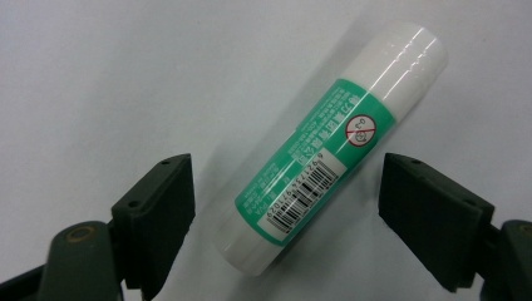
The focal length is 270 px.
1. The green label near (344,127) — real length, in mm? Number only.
57
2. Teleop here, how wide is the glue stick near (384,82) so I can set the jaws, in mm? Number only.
23
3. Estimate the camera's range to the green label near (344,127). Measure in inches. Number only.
3
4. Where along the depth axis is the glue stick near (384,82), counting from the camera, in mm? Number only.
85
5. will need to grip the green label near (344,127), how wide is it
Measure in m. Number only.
0.02
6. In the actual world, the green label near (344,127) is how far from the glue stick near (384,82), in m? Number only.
0.02
